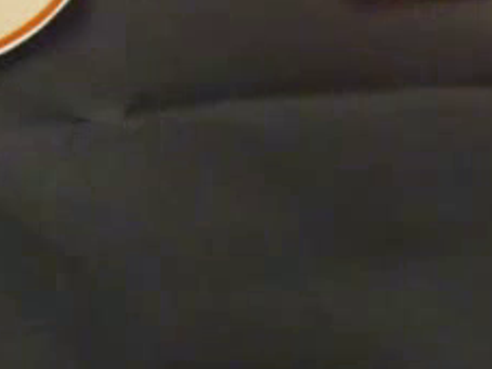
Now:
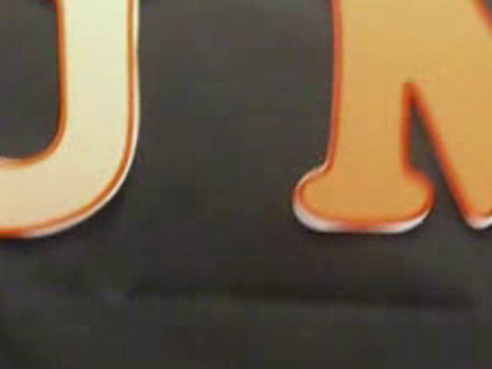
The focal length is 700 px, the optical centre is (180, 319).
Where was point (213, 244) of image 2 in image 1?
[225, 31]
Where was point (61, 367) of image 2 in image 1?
[60, 224]
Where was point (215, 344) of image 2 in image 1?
[255, 163]
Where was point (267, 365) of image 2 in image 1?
[329, 184]
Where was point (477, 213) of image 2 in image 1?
out of view
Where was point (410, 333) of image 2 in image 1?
out of view
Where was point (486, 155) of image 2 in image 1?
out of view
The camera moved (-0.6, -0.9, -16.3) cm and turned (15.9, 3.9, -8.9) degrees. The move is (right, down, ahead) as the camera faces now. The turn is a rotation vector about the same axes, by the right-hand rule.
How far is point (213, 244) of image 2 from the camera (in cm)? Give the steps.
Match in image 1: (225, 31)
Lens distortion: too large to triangulate
Estimated depth ≈ 61.6 cm
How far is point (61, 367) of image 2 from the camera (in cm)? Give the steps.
Match in image 1: (60, 224)
Lens distortion: too large to triangulate
Estimated depth ≈ 66.5 cm
